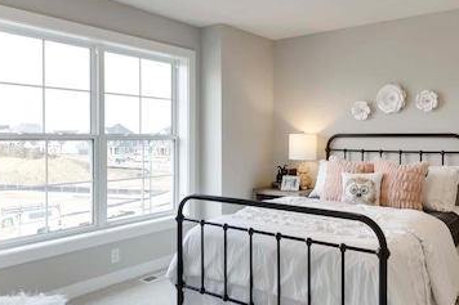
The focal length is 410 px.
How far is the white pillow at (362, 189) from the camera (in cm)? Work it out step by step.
Edges: (341, 189), (380, 189)
Physical span ~ 32.3 cm
Span in pixels = 380 - 341 = 39 px
Depth = focal length * physical span / span in pixels = 410 * 32.3 / 39 = 339.6 cm
